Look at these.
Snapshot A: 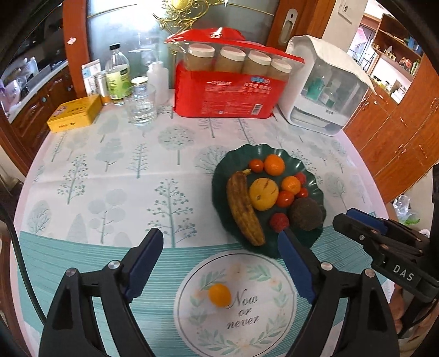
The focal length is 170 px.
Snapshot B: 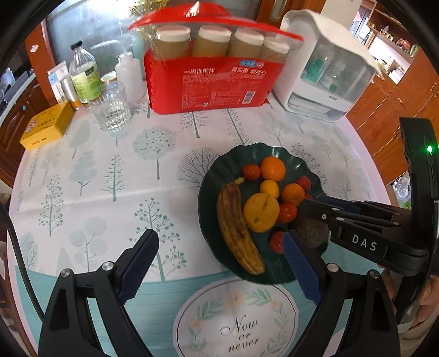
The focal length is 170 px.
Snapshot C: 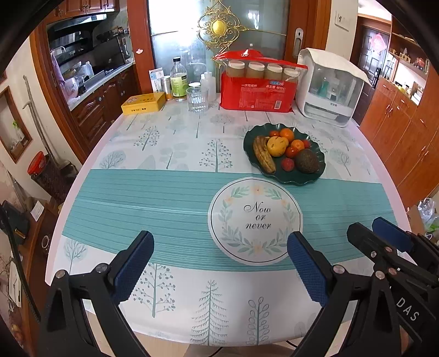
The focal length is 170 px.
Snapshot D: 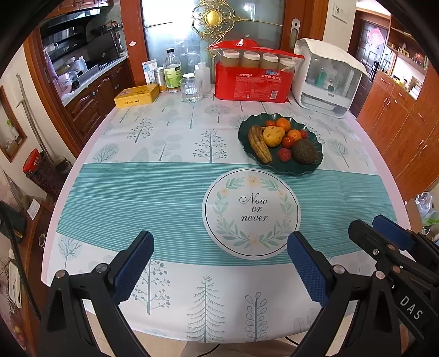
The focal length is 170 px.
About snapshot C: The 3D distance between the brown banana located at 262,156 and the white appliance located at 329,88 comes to 457 mm.
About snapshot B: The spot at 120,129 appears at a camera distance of 302 mm.
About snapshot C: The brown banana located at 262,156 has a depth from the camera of 389 mm.
